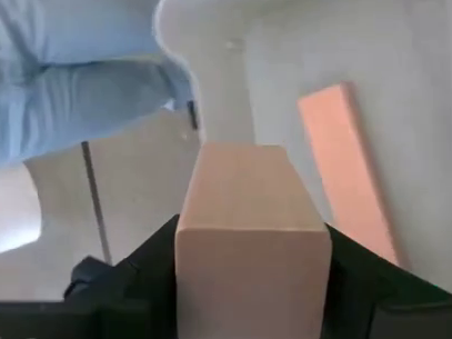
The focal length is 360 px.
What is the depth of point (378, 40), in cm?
21.1
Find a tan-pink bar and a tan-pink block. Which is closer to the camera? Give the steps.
Tan-pink bar: at (348, 170), depth ≈ 23.1 cm
Tan-pink block: at (252, 247), depth ≈ 7.0 cm
Compare the depths: 7.0 < 23.1
Closer: tan-pink block
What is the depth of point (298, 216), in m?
0.076
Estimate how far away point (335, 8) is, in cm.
22.2
